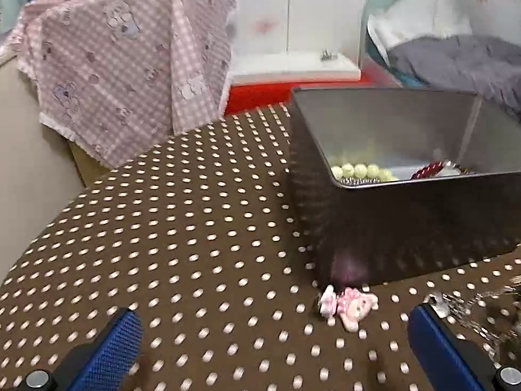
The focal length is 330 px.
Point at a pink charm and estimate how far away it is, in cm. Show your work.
Pixel: (354, 304)
Edges: (340, 294), (365, 316)
Span in the image = √((365 − 340)² + (316 − 294)²) = 33 px
Physical span ≈ 1.6 cm
Depth = focal length × physical span ÷ span in the image = 330 × 1.6 ÷ 33 = 16.0 cm
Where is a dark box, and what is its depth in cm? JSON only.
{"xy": [386, 231], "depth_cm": 13.4}
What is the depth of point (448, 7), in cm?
131.5
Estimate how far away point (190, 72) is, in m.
0.753
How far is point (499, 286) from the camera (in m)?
0.157
